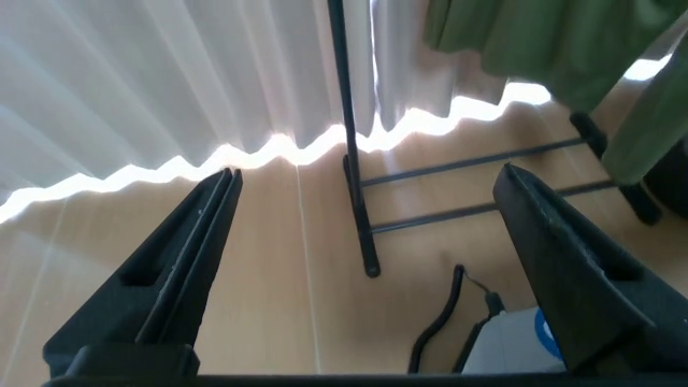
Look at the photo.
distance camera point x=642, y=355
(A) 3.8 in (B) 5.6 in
A
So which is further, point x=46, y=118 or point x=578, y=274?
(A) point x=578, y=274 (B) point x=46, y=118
B
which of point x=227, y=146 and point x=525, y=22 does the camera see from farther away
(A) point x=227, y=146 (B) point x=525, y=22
A
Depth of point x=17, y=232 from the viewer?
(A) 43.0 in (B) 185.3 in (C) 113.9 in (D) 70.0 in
A
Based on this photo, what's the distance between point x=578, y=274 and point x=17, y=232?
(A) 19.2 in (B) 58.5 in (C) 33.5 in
B
